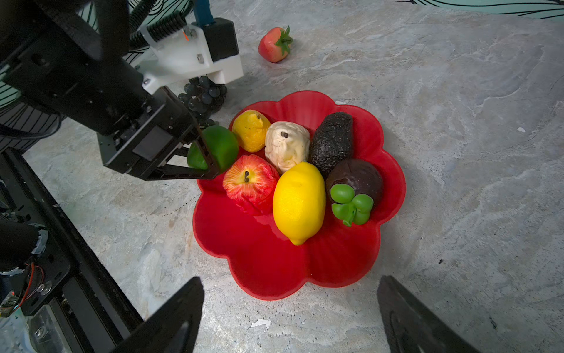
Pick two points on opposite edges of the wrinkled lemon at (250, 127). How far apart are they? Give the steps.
Actual size ≈ 5.3 cm
Edge pixels: (244, 149), (255, 110)
Apparent size = √((255 - 244)² + (149 - 110)²) = 41 px
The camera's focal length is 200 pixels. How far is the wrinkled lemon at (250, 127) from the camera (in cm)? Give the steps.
Depth = focal length · actual size / apparent size = 200 · 5.3 / 41 = 25.9 cm
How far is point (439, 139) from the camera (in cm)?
28.8
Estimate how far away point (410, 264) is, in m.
0.22
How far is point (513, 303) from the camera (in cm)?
19.6
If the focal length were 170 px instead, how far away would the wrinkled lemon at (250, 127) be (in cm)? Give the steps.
Depth = focal length · actual size / apparent size = 170 · 5.3 / 41 = 22.0 cm
